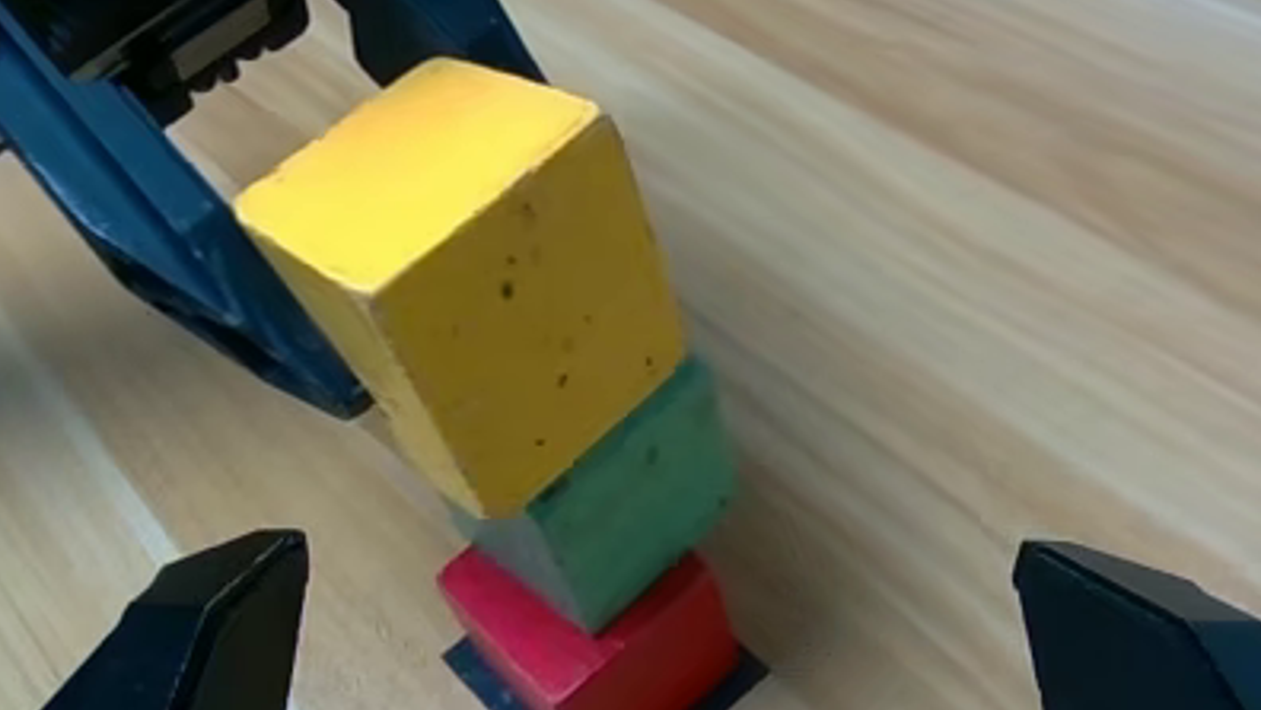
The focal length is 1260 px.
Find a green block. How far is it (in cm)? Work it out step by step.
Location: (638, 501)
Endpoints: (521, 574), (728, 437)
Span in pixels = √((728 − 521)² + (574 − 437)²) = 248 px
Physical span ≈ 4.4 cm
Depth = focal length × physical span / span in pixels = 1260 × 4.4 / 248 = 22.4 cm
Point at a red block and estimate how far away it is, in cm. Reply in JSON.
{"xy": [600, 660], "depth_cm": 22.8}
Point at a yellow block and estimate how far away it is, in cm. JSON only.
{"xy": [527, 316], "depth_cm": 17.1}
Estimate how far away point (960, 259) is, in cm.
31.1
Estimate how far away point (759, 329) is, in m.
0.314
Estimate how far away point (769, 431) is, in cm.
29.6
